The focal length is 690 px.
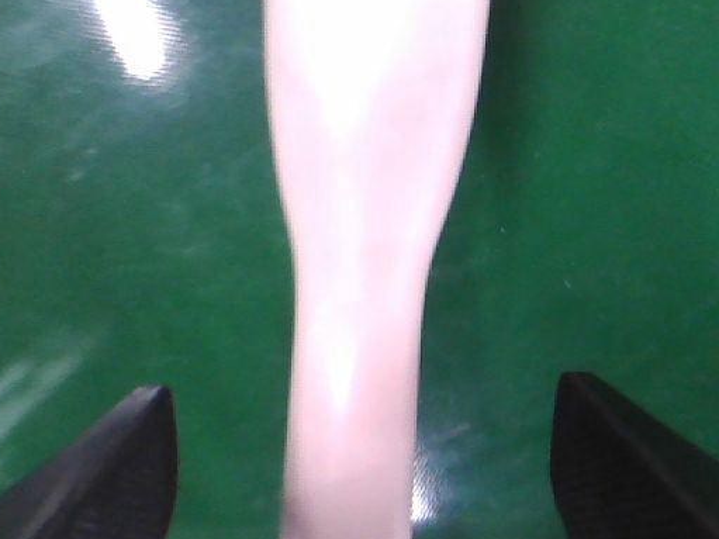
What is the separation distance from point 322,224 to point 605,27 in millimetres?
100

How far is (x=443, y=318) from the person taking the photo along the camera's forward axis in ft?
0.647

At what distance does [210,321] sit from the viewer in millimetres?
196

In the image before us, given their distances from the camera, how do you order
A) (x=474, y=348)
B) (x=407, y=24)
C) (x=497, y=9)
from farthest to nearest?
(x=474, y=348), (x=497, y=9), (x=407, y=24)

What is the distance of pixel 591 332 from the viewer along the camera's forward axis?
7.91 inches

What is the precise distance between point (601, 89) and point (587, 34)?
0.048 ft

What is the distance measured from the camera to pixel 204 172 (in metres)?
0.184

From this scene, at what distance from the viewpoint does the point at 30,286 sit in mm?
191

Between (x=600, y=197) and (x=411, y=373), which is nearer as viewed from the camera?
(x=411, y=373)

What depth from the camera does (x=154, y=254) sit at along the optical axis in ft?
0.623

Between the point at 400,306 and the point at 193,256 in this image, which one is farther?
the point at 193,256

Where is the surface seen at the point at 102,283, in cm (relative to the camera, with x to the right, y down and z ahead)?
(-7.0, 0.4, 19.2)

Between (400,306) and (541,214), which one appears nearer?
(400,306)

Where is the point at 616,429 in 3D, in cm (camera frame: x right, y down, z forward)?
(3.5, 2.2, 9.7)

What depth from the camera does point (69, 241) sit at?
0.617 ft

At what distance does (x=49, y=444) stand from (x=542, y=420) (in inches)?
5.63

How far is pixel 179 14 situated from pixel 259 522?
0.484ft

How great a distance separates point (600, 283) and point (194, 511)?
0.137 meters

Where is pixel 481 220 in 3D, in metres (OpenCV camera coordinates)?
(0.033, -0.013, 0.189)

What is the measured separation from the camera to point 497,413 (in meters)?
0.206

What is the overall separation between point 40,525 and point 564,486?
0.079 metres

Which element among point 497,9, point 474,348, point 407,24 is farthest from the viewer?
point 474,348

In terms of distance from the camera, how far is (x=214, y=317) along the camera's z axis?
19.6cm
